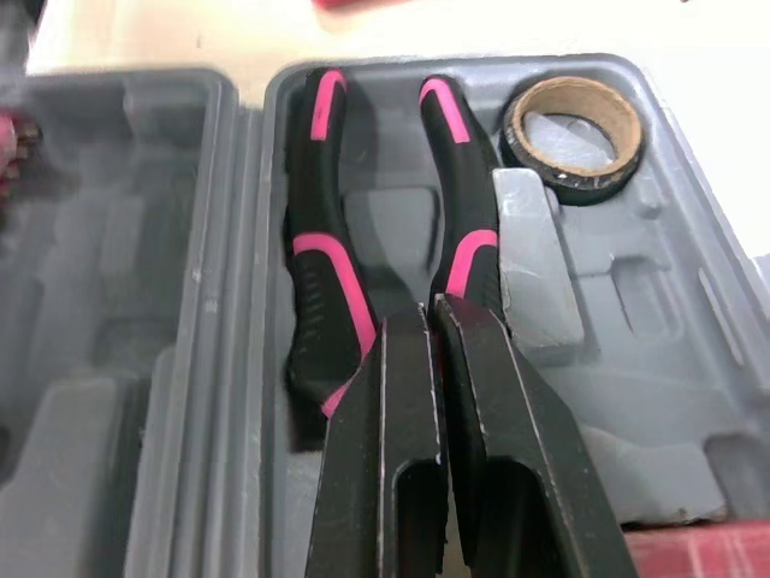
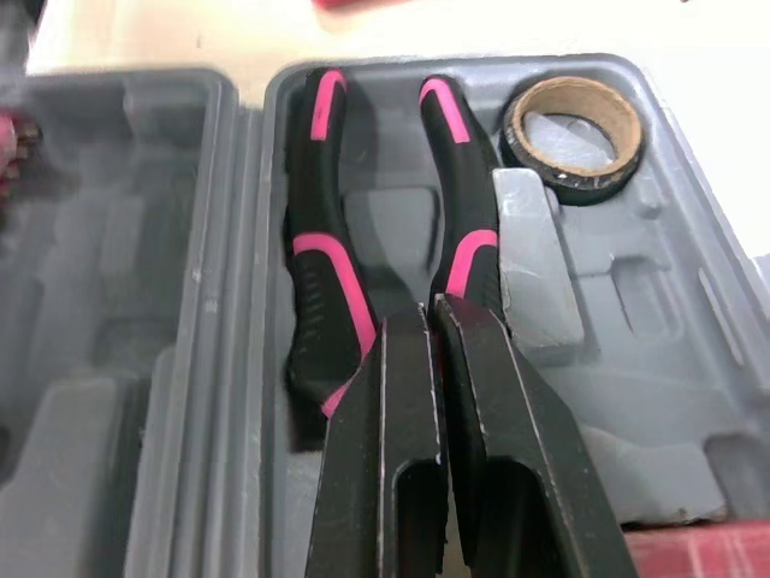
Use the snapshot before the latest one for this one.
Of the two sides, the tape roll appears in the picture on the right.
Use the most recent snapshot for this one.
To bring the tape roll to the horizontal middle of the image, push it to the left.
